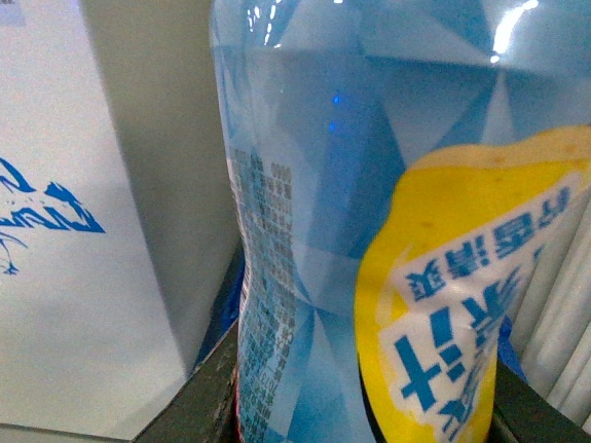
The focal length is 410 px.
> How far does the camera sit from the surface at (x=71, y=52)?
25.2 cm, roughly.
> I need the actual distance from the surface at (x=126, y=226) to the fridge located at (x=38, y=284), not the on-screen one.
About 12.6 cm, straight-line.
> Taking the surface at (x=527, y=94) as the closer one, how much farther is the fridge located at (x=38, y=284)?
Just about 33.5 cm.
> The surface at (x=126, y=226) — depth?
That's 33.5 cm.
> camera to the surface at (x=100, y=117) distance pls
27.6 cm.
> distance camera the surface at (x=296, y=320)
Maybe 6.1 cm.
